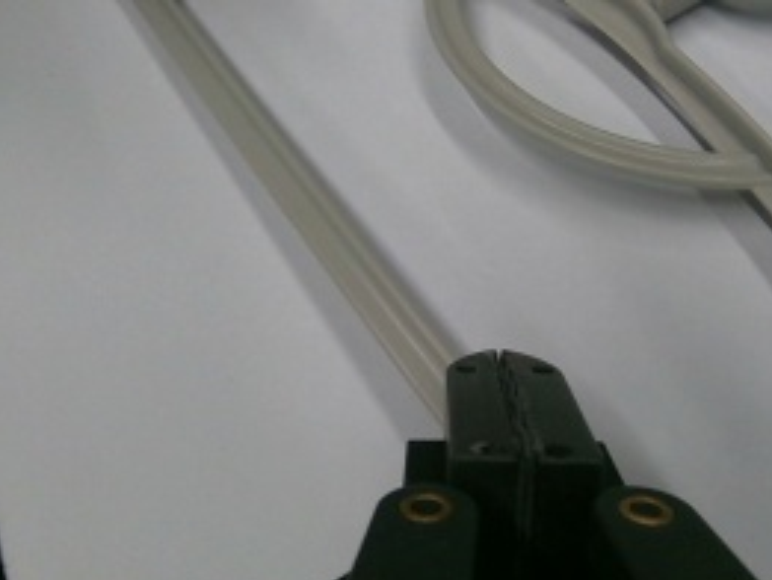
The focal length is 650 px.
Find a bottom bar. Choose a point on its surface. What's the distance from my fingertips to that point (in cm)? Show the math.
Where the fingertips would meet: at (484, 392), depth ≈ 11.2 cm
Bottom bar: at (312, 208), depth ≈ 16.8 cm
Forward = object depth - fingertip depth = 16.8 - 11.2 = 5.6 cm
Right of the fingertips ≈ -4.1 cm
Down from the fingertips ≈ -4.5 cm
Distance = sqrt(forward^2 + right^2 + down^2) = sqrt(5.6^2 + (-4.1)^2 + (-4.5)^2) = 8.3 cm
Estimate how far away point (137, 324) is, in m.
0.16
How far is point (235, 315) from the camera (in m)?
0.16
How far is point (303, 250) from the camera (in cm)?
16.4
